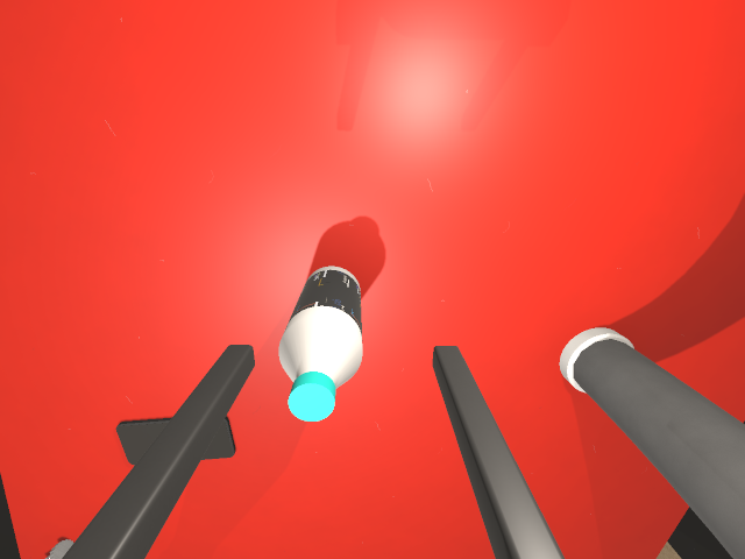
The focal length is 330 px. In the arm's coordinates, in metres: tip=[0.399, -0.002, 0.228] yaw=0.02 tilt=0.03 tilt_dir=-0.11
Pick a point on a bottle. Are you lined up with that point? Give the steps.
Bottle: at (323, 341)
Going straight down, the gripper lands at: (351, 240)
Error right in the picture ~ -0.019 m
Error up in the picture ~ -0.042 m
Picture right, in the arm's axes = (cos(yaw), sin(yaw)) = (cos(0.02), sin(0.02)) = (1.000, 0.020)
Picture up, in the arm's axes = (-sin(yaw), cos(yaw)) = (-0.020, 1.000)
Move = error right * picture right + error up * picture up = -0.019 * (1.000, 0.020) + (-0.042) * (-0.020, 1.000) = (-0.018, -0.042) m
New position = tip + move = (0.399, -0.002) + (-0.018, -0.042) = (0.381, -0.044) m
Length of the move = sqrt((-0.018)**2 + (-0.042)**2) = 0.046 m
Lined up (within 0.02 m)? 0.046 >= 0.02, so no
